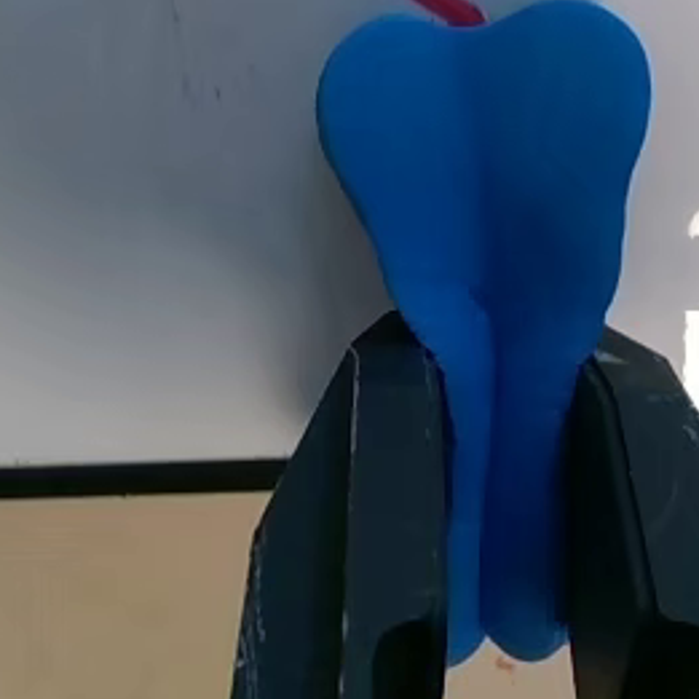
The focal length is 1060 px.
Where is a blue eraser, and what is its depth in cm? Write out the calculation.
Location: (483, 145)
Edges: (484, 25), (484, 636)
Size in pixels = 636 − 25 = 611 px
True size ≈ 6.4 cm
Distance from the camera = focal length × true size ÷ size in pixels = 1060 × 6.4 ÷ 611 = 11.1 cm
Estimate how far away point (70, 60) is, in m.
0.130
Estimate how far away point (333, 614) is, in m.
0.079
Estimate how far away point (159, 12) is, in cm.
12.7
